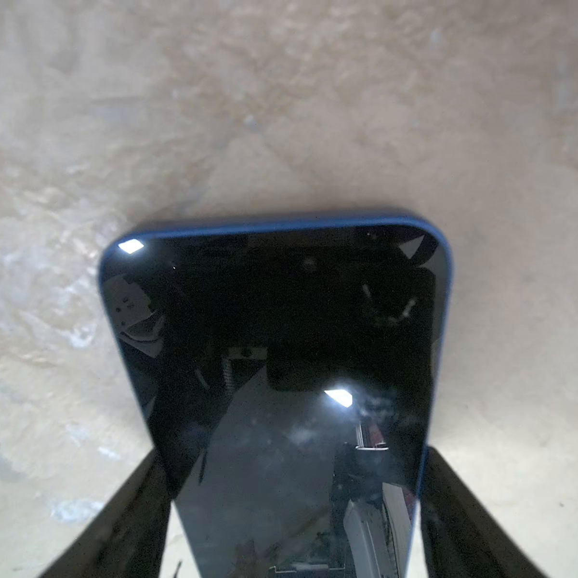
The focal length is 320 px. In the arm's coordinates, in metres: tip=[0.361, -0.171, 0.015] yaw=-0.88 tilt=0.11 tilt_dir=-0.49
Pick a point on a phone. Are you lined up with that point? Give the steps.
Phone: pixel (276, 323)
Going straight down, the gripper lands at: (306, 463)
Offset right in the picture ~ -0.008 m
Offset up in the picture ~ 0.050 m
Picture right, in the arm's axes = (cos(yaw), sin(yaw)) = (cos(-0.88), sin(-0.88)) = (0.637, -0.771)
Picture up, in the arm's axes = (-sin(yaw), cos(yaw)) = (0.771, 0.637)
Move = offset right * picture right + offset up * picture up = -0.008 * (0.637, -0.771) + 0.050 * (0.771, 0.637) = (0.033, 0.038) m
New position = tip + move = (0.361, -0.171) + (0.033, 0.038) = (0.394, -0.133) m
Distance to move = sqrt(0.033**2 + 0.038**2) = 0.050 m
Lined up (within 0.02 m)? 0.050 >= 0.02, so no
